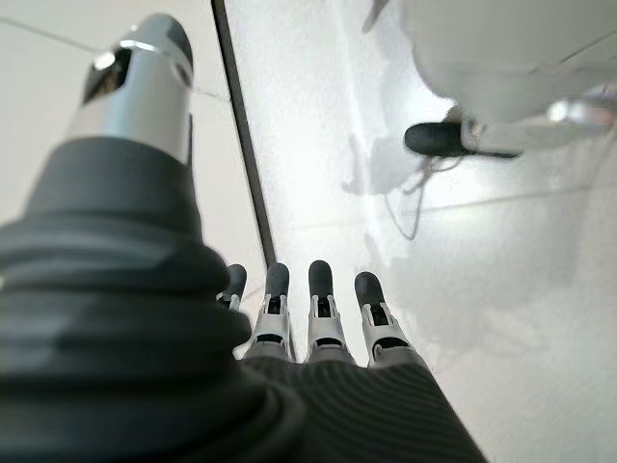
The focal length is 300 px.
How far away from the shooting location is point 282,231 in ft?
2.25

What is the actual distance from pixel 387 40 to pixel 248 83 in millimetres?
310

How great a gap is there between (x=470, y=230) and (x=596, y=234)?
17.5 cm

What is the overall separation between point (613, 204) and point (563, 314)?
0.628 feet

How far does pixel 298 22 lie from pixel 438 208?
1.605 feet

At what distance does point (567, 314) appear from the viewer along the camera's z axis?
0.51 m

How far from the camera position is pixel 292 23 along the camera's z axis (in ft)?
2.21

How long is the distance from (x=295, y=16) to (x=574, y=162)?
1.924 feet

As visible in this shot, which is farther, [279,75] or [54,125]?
[279,75]

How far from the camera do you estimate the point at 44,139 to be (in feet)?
1.27

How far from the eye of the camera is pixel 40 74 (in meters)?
0.39

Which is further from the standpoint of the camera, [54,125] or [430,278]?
[430,278]

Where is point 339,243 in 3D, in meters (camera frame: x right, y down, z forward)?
(0.110, 0.063, 0.631)

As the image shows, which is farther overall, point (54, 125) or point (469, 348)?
point (469, 348)

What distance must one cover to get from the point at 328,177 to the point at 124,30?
42.8 cm

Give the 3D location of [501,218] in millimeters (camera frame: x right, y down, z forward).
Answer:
(370, 8, 534)

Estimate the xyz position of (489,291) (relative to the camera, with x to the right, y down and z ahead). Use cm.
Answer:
(35.5, 13.7, 54.4)

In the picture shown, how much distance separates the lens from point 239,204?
707 mm

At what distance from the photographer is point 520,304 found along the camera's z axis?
53.3 centimetres

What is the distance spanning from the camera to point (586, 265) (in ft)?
1.65

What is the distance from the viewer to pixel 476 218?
1.783 ft
